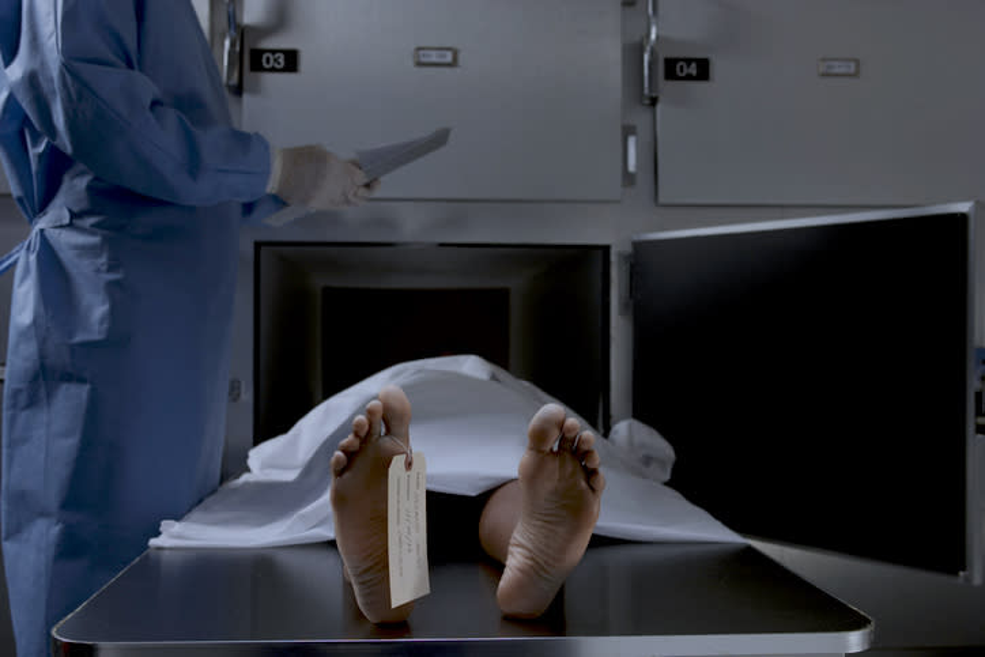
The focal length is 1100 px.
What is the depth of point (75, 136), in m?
1.40
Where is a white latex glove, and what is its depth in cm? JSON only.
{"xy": [317, 178], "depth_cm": 169.8}
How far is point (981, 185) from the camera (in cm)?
220.2
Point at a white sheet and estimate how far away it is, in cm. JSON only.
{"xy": [456, 463], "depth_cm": 140.4}
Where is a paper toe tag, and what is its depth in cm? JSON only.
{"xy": [407, 529], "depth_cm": 111.4}
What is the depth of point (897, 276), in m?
1.78
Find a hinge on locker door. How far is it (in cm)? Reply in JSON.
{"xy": [625, 282], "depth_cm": 219.2}
